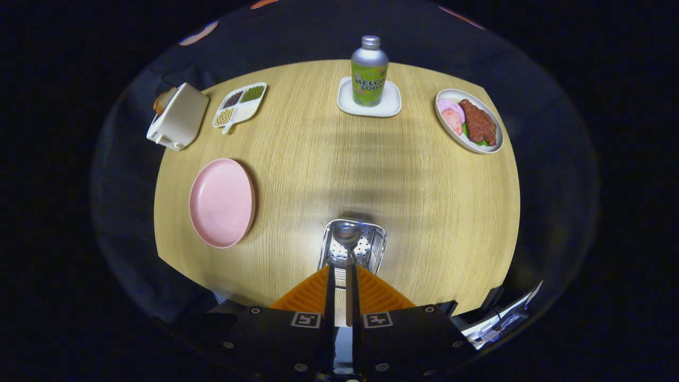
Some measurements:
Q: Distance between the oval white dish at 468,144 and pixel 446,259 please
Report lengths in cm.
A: 26 cm
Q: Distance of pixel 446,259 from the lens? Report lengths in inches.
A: 11 in
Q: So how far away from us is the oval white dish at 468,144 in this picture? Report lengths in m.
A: 0.27 m
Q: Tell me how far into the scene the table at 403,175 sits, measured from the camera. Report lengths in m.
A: 0.30 m
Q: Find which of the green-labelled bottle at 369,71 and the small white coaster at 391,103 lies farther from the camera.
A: the small white coaster
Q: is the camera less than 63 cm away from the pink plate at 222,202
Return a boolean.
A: true
